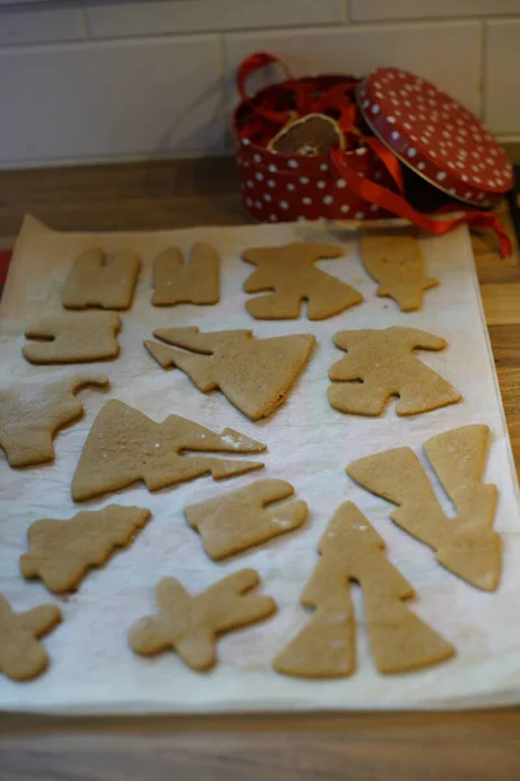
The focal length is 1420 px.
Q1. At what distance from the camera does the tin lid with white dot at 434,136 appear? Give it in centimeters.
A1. 105.7

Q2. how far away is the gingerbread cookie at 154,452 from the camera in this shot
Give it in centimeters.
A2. 90.6

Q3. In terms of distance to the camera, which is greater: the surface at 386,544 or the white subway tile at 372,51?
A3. white subway tile at 372,51

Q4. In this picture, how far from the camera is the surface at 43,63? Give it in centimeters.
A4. 114.6

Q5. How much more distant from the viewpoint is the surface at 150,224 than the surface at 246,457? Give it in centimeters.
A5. 21.8

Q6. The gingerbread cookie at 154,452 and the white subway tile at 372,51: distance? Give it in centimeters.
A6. 41.2

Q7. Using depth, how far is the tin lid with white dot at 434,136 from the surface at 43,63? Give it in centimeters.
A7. 32.7

